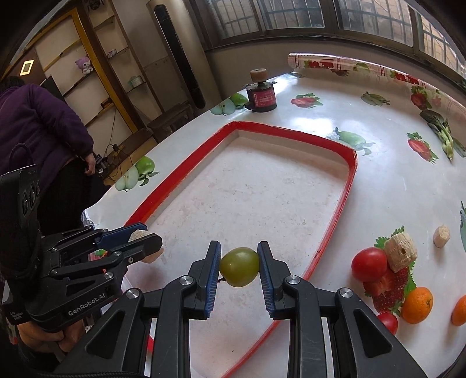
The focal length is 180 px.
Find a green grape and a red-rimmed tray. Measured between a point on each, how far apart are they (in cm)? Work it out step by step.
Green grape: at (240, 264), depth ~ 10.5 cm
Red-rimmed tray: at (159, 196), depth ~ 23.0 cm
Offset in the image plane ~ 11.8 cm
Depth offset = 23.0 - 10.5 = 12.5 cm
Total distance = sqrt(offset in the image plane**2 + depth offset**2) = sqrt(11.8**2 + 12.5**2) = 17.2 cm
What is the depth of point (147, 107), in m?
1.616
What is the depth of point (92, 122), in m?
1.279
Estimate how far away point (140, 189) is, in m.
0.288
